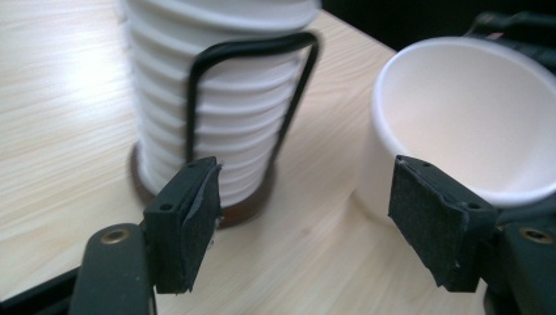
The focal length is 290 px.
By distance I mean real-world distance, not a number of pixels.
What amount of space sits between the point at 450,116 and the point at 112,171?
0.22 metres

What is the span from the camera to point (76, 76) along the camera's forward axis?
254 mm

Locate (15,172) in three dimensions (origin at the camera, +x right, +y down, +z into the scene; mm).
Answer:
(-169, 10, 182)

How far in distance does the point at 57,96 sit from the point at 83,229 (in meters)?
0.13

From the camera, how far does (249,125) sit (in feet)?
0.46

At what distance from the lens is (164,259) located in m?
0.07

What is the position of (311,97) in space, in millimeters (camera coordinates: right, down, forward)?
(38, -69, 326)

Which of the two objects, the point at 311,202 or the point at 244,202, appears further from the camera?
the point at 311,202

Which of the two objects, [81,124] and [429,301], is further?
[81,124]

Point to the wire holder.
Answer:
[253, 99]

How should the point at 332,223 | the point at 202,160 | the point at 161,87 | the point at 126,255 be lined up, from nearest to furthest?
1. the point at 126,255
2. the point at 202,160
3. the point at 161,87
4. the point at 332,223

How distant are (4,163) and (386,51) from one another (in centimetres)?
49.5

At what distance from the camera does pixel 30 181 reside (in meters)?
0.18

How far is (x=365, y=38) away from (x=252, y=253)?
0.44 meters

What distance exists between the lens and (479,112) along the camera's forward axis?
16.0 cm

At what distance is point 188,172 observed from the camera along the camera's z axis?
0.290 ft

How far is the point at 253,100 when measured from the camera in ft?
0.42

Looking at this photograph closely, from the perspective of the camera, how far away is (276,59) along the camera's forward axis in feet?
0.39
